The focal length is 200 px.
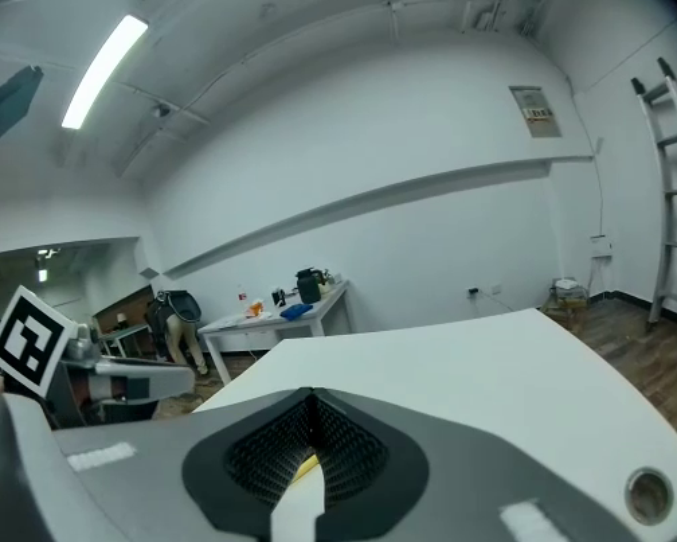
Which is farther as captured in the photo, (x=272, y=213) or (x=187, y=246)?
(x=187, y=246)

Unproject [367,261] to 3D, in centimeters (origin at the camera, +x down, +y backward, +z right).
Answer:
(-8.5, -181.1, 25.8)

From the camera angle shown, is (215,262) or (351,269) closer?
(351,269)

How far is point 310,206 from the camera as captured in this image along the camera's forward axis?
1.793 meters

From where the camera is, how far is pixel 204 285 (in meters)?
2.338

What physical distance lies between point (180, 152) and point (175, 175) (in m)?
0.324

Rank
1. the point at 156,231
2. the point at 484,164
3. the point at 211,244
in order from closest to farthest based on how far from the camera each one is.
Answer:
1. the point at 484,164
2. the point at 211,244
3. the point at 156,231

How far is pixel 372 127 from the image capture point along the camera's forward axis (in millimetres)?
1546

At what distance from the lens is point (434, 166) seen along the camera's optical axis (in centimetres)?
147.0

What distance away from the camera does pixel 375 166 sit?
5.238ft

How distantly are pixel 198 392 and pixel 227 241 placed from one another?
1689 mm

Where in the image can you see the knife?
(304,466)

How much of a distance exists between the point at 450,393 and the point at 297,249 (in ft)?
6.017

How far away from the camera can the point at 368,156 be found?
1597 millimetres

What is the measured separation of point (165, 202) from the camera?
7.537 ft

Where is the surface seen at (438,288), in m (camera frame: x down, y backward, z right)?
(0.140, -1.694, 0.877)

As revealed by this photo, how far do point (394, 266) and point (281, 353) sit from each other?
1393 mm

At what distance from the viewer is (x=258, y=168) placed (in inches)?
73.69
